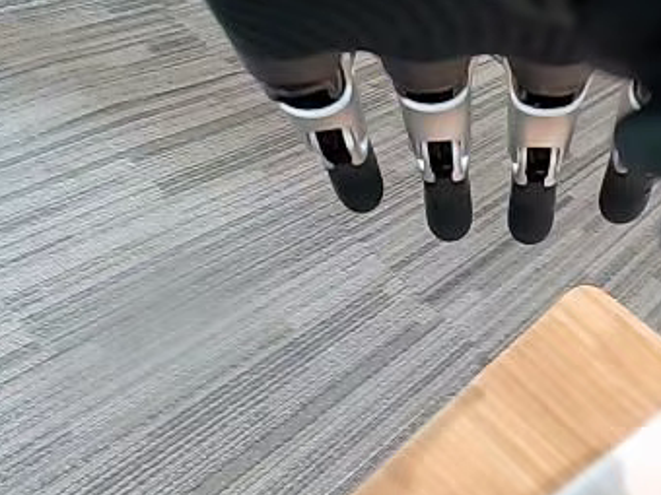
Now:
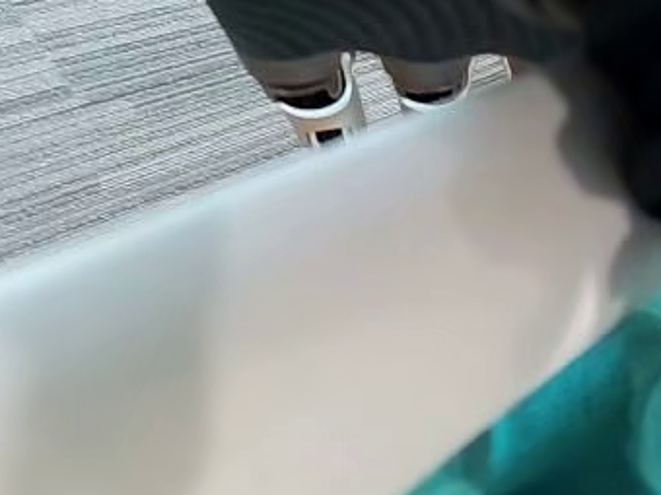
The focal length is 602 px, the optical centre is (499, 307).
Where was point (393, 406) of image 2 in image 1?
out of view
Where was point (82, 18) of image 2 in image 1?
[40, 286]
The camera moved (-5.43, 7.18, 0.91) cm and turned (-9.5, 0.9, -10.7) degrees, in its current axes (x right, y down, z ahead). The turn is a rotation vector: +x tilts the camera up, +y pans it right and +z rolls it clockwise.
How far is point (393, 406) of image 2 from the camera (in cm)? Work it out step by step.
Same point in image 1: out of view, so can't triangulate
Depth ≈ 6.5 cm
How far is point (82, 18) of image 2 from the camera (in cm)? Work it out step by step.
Same point in image 1: (40, 286)
Lens distortion: small
With the camera's turn undone = (40, 286) rotated by (9.5, -0.9, 10.7) degrees = (32, 94)
Shift in y = 94 − 18 = 76 px
Pixels from centre = 94 − 307 = -213 px
Depth = (focal length × move down − pixels from centre × move ahead) / shift = (602 × 7.18 − (-213) × 0.91) / 76 = (4322.36 − (-193.83)) / 76 = 4516.19 / 76 = 59.4 cm
